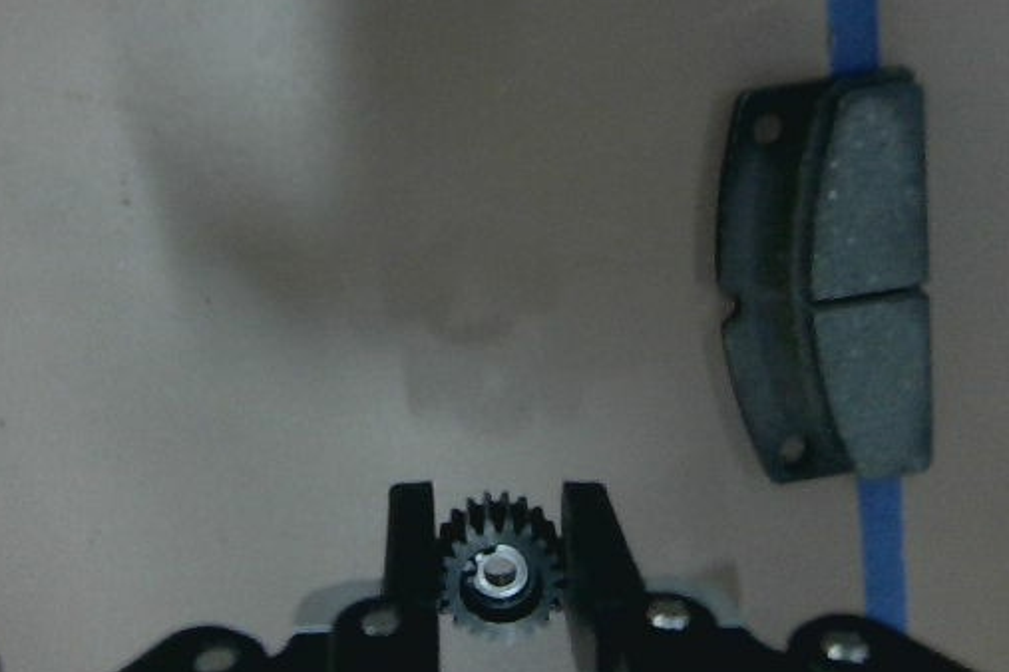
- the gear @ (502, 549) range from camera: 14.1 cm
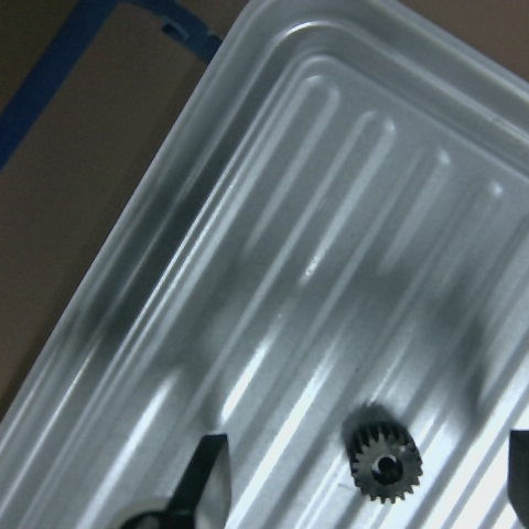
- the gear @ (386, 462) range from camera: 16.3 cm
